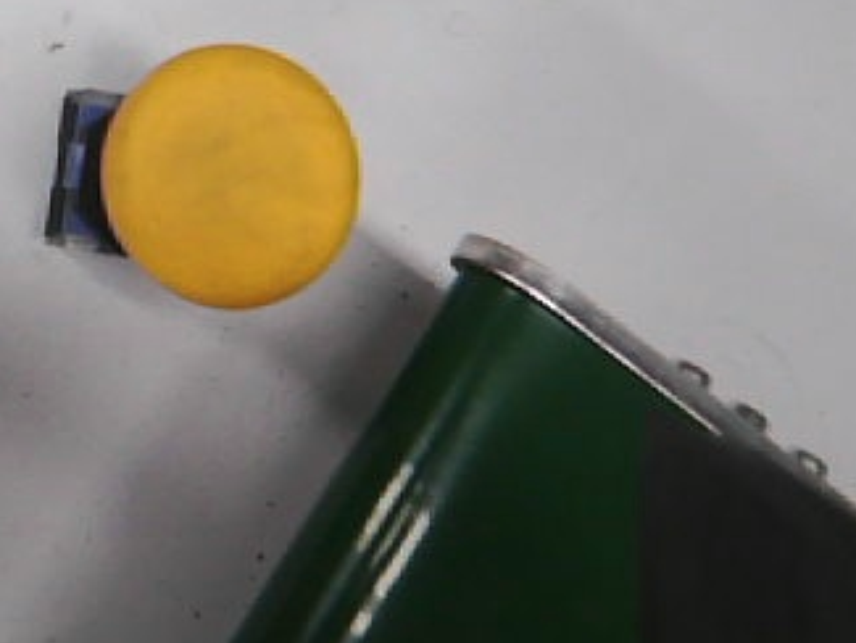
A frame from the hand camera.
(1) Find the left/right offset of the yellow button relative to the tips of the gripper.
Solution: left by 0.007 m
(2) Depth to the yellow button, please.
1: 1.802 m 2: 0.842 m 3: 0.184 m 4: 0.393 m
Solution: 3
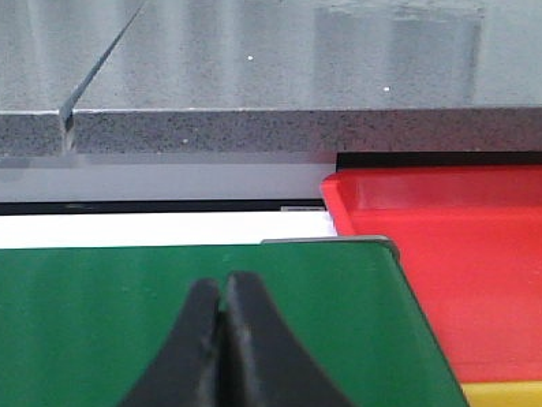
(3) Find the left/right offset of the red plastic tray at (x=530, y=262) relative to the tips of the gripper.
1: left by 0.220 m 2: right by 0.220 m
Solution: 2
(4) Depth to the red plastic tray, please.
1: 1.308 m 2: 0.480 m 3: 0.291 m 4: 0.793 m
Solution: 2
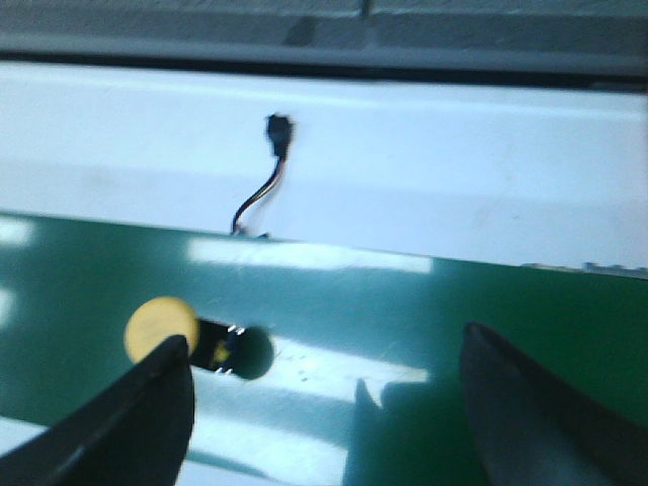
(5) Find the left/right offset of the yellow button relative to the tips of the gripper.
1: right by 0.084 m 2: left by 0.084 m
Solution: 2
(6) Depth to the yellow button, please.
1: 0.177 m 2: 0.254 m
Solution: 2
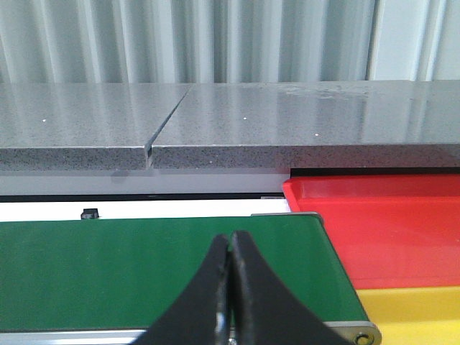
(7) Find the left/right offset of the yellow tray at (x=419, y=315) relative to the tips of the gripper.
1: right by 0.172 m 2: left by 0.172 m
Solution: 1
(8) Depth to the yellow tray at (x=419, y=315), please.
1: 0.152 m 2: 0.033 m 3: 0.324 m 4: 0.071 m
Solution: 3
